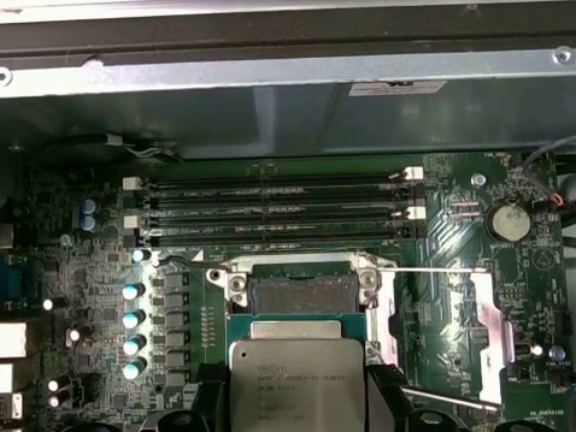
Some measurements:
Depth estimate for the cpu near (298,397), please. Use inches. Tell me briefly.
6.0 in from the camera.

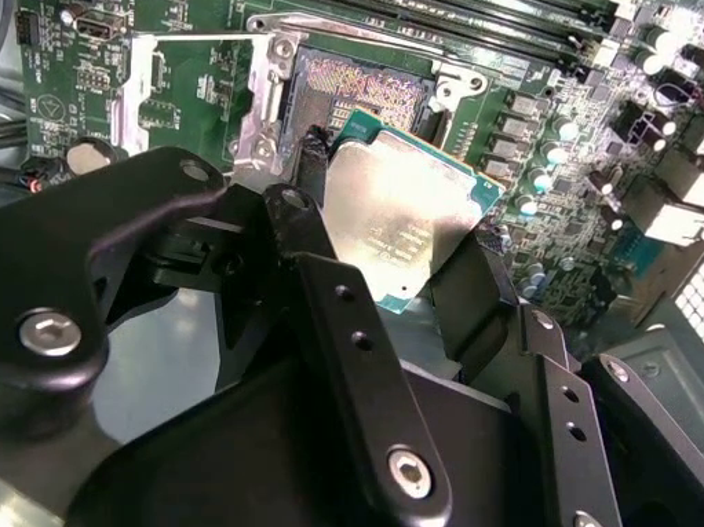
Depth estimate for the cpu near (396,219), please. Use inches. Tell me briefly.
5.5 in from the camera.

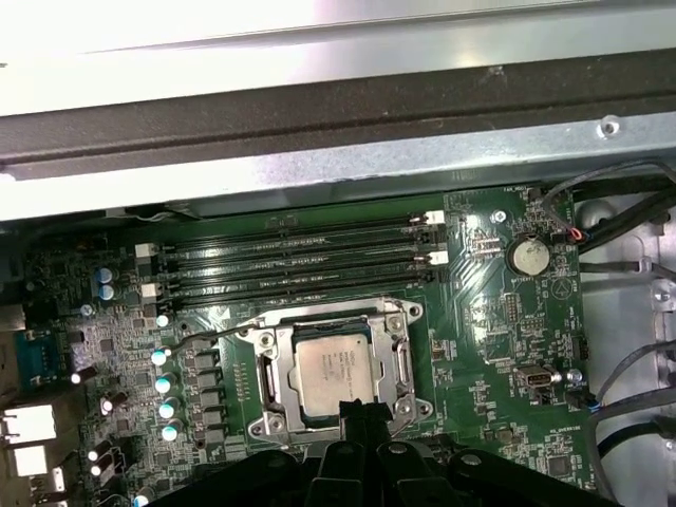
Depth estimate for the surface at (259,24), please. Use inches. Tell me briefly.
9.5 in from the camera.

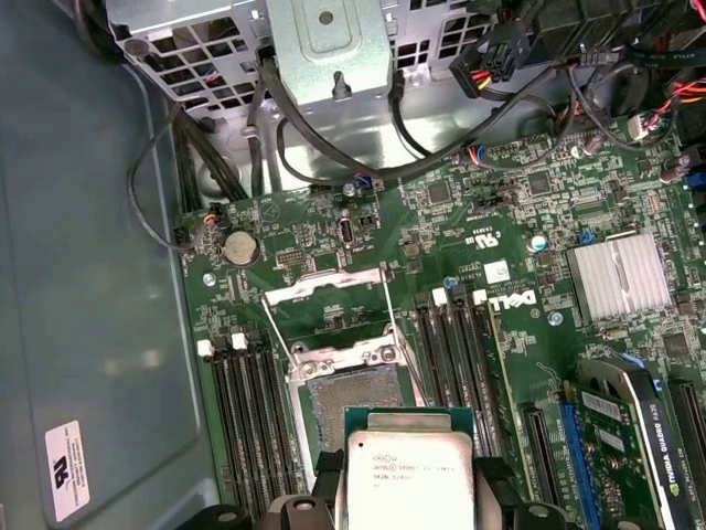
Depth estimate for the cpu cover near (322,281), please. Use inches. Tell me briefly.
10.3 in from the camera.

